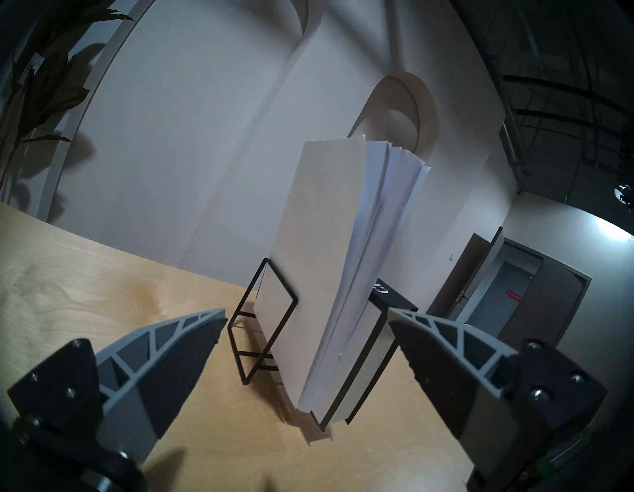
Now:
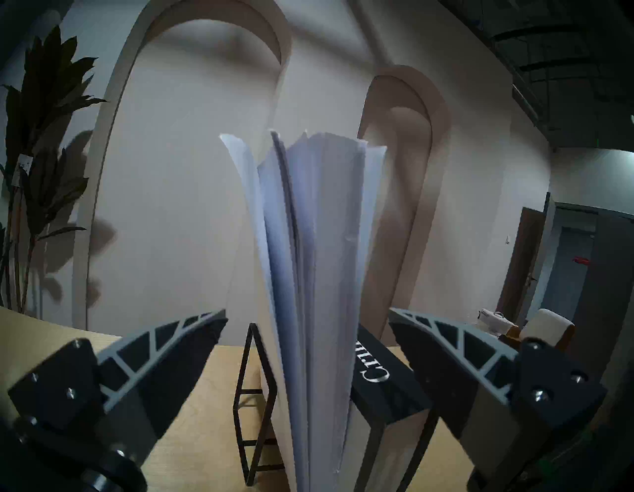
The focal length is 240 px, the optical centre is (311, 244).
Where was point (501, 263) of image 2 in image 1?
[440, 275]
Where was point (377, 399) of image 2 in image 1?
[383, 298]
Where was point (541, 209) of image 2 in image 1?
[489, 240]
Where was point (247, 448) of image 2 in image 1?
[242, 357]
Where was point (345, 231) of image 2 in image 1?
[399, 205]
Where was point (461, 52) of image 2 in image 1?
[467, 80]
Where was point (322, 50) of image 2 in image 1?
[346, 35]
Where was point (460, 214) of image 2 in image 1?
[418, 223]
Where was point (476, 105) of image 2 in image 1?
[463, 131]
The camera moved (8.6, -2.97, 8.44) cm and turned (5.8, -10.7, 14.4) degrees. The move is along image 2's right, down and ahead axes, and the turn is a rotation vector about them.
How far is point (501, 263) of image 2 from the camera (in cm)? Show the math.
Same point in image 1: (440, 275)
Lens distortion: too large to triangulate
Estimated depth ≈ 259.0 cm
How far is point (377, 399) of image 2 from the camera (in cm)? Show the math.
Same point in image 1: (383, 298)
Lens distortion: too large to triangulate
Estimated depth ≈ 11.4 cm
